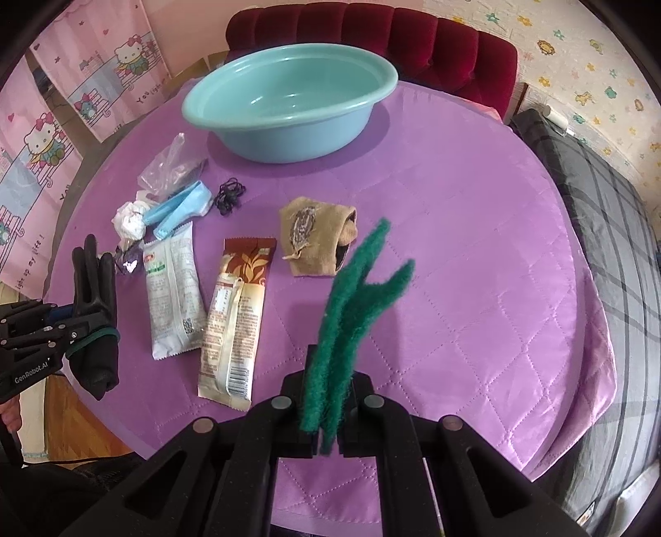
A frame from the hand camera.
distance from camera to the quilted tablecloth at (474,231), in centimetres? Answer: 23.2
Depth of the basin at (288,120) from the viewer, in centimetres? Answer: 18.2
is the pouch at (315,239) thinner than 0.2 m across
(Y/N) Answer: Y
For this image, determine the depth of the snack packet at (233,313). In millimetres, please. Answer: 210
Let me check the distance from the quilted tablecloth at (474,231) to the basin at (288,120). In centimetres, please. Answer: 21.3
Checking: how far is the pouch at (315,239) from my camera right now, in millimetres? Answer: 203
